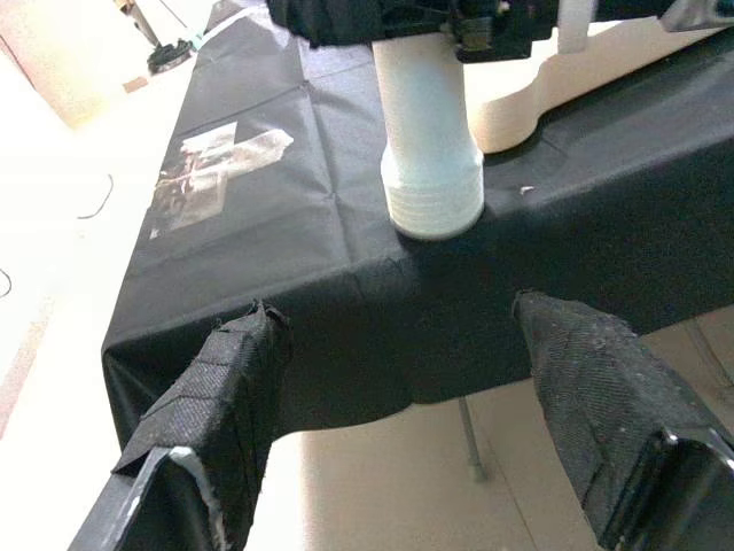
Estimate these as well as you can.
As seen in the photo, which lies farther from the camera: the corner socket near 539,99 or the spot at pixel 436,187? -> The corner socket near 539,99.
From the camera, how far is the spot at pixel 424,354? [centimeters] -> 27.7 cm.
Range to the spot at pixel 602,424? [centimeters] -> 7.1 cm.
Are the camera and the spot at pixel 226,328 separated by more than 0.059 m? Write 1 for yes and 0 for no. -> 1
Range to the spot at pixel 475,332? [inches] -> 10.7 in.
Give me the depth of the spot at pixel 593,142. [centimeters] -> 26.3 cm.
